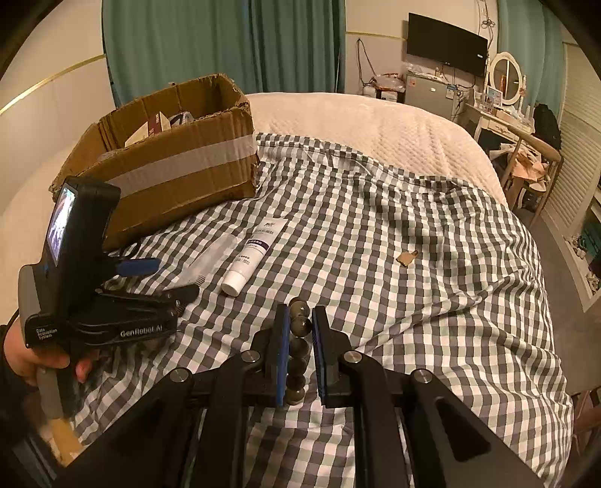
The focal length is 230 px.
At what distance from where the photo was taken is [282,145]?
36.9 centimetres

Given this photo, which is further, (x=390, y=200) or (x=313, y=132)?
(x=313, y=132)

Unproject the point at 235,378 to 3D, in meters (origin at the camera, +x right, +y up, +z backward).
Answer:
(-0.020, -0.040, -0.063)

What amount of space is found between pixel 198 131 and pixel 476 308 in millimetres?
348

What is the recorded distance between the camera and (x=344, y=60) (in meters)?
1.538

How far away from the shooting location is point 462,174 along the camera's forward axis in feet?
0.990

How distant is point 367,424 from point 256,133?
0.462m

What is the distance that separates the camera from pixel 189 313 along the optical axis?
0.206 metres

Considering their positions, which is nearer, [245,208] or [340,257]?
[340,257]

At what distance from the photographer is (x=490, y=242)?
0.733 ft

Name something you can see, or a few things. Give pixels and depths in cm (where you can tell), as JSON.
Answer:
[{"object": "bead bracelet", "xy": [298, 326]}, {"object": "bed", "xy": [375, 232], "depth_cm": 27.8}]

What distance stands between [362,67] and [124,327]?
7.576 feet

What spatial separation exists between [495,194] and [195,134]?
44.6cm

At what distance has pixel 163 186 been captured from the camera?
0.237 m

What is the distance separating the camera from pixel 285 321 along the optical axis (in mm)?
103

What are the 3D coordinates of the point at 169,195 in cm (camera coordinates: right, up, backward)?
(-16.2, 7.0, -25.0)

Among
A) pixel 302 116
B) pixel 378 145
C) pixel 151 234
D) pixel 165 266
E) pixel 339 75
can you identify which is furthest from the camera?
pixel 339 75

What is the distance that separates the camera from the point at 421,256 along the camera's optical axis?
255 mm
